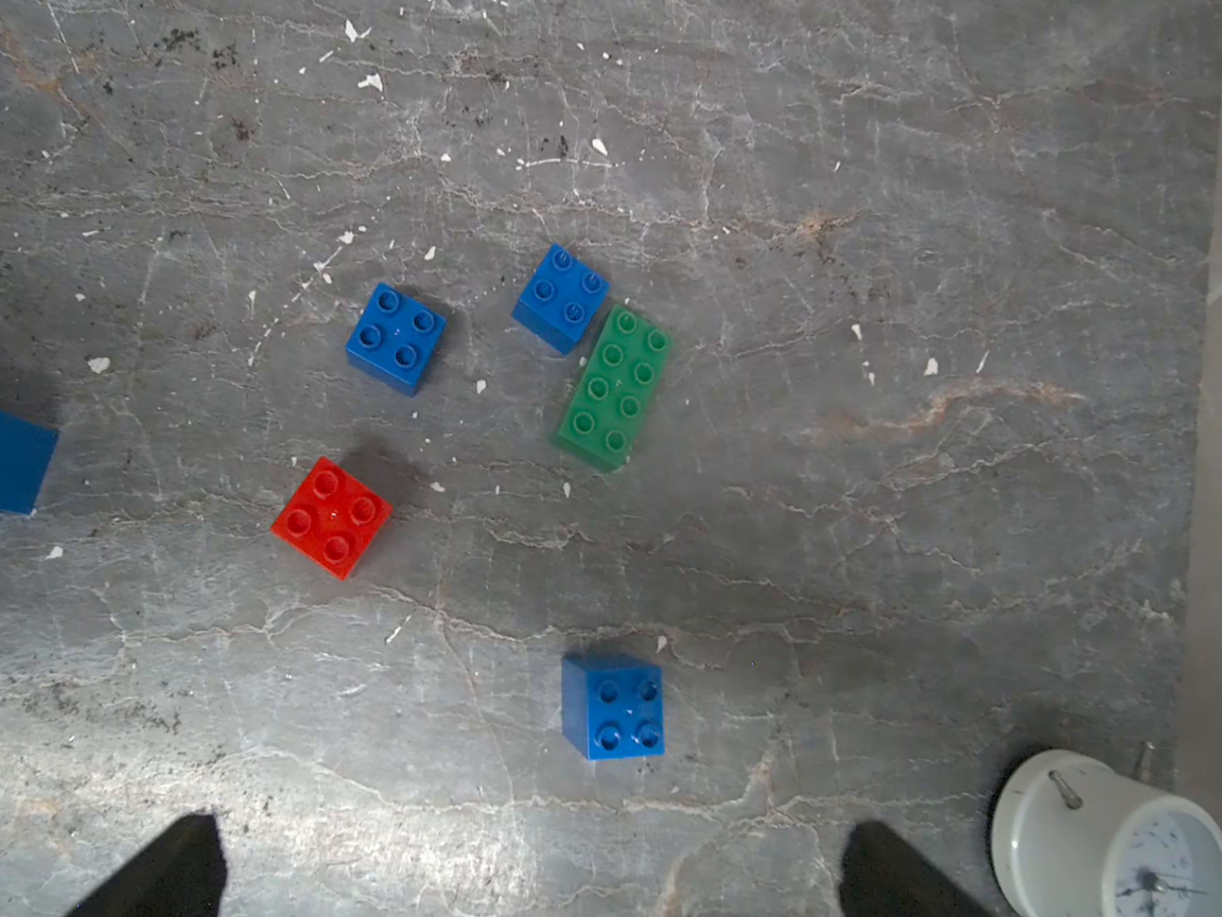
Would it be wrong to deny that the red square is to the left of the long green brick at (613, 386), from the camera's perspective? yes
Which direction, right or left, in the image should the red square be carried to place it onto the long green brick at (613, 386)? right
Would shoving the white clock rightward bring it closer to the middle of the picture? no
